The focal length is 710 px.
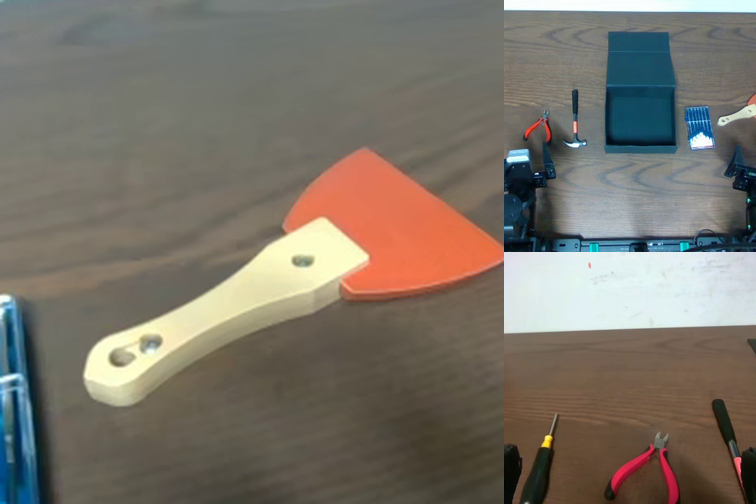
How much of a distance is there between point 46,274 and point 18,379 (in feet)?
0.20

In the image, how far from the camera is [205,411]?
0.28 metres

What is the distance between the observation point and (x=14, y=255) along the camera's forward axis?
1.129 ft

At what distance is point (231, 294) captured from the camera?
302mm

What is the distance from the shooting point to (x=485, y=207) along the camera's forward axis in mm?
348

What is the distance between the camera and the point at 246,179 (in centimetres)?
37.5

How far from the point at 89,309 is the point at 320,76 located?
0.22m

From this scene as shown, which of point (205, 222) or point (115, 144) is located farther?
point (115, 144)

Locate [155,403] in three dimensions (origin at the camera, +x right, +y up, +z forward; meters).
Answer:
(-0.038, -0.059, 0.279)

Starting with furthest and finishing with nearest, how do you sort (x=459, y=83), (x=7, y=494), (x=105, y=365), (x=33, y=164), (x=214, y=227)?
(x=459, y=83) → (x=33, y=164) → (x=214, y=227) → (x=105, y=365) → (x=7, y=494)

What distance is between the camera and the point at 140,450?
26.4cm

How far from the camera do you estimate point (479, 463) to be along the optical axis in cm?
25.3

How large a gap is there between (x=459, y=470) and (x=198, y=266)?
0.471ft

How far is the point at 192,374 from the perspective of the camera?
287mm

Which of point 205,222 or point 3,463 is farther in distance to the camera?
point 205,222

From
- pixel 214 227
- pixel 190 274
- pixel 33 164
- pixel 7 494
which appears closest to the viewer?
pixel 7 494

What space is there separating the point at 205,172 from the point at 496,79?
19.1cm

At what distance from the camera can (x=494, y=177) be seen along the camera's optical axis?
0.36 metres

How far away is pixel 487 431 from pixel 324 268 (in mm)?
91

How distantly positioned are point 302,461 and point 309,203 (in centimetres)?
12.9

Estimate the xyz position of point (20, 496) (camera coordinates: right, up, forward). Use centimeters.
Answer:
(-8.3, -8.7, 25.3)

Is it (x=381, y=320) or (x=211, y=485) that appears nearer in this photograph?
(x=211, y=485)

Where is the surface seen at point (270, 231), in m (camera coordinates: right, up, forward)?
(0.009, 0.010, 0.345)
